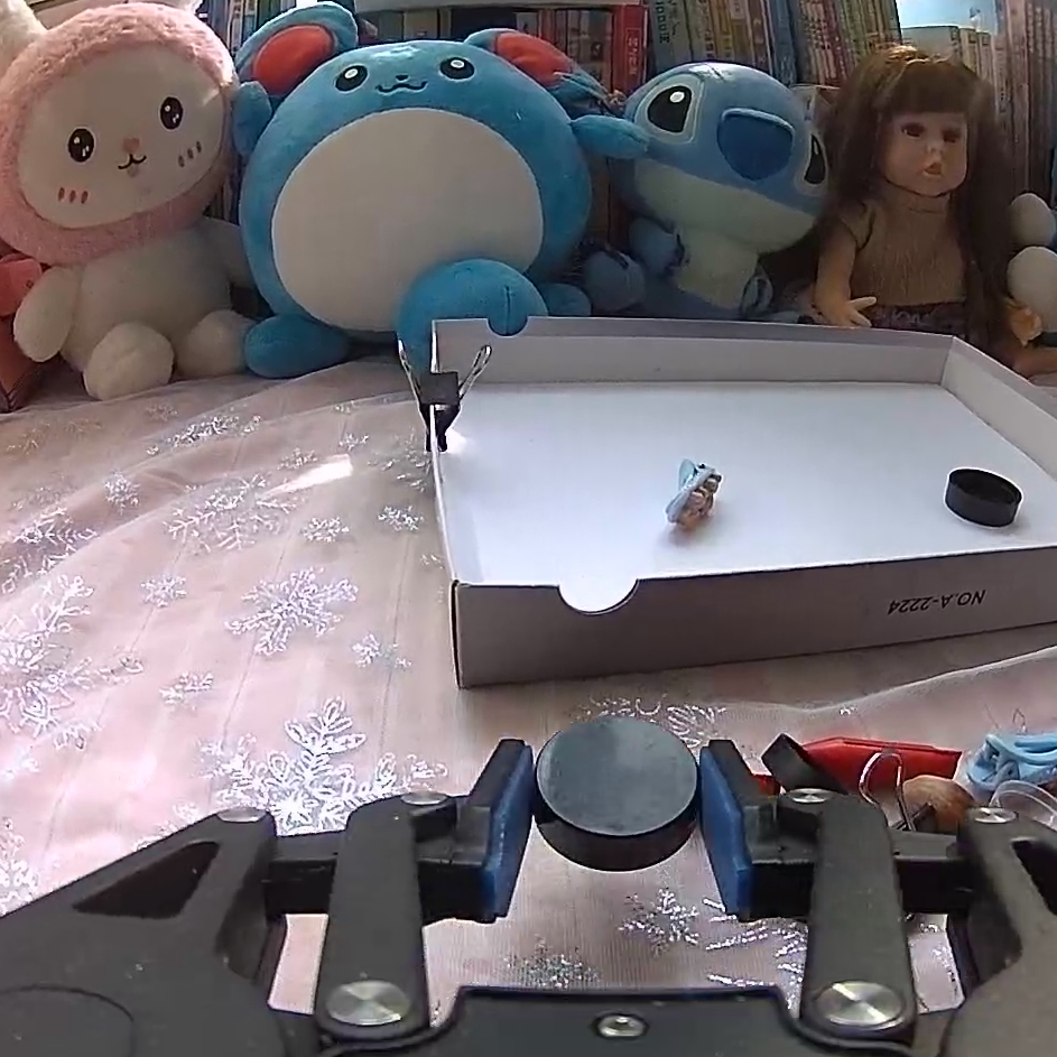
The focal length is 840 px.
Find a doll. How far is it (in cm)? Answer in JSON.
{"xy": [914, 239], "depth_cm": 51.3}
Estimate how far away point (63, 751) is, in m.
0.190
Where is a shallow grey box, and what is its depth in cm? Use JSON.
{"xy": [833, 436], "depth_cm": 39.4}
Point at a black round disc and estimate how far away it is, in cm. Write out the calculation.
Position in the image: (614, 780)
Edge pixels: (538, 794), (696, 794)
Span in the image = 696 - 538 = 158 px
True span ≈ 2.6 cm
Distance = focal length × true span / span in the image = 840 × 2.6 / 158 = 13.8 cm
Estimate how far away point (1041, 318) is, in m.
0.521
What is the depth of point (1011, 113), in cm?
57.4
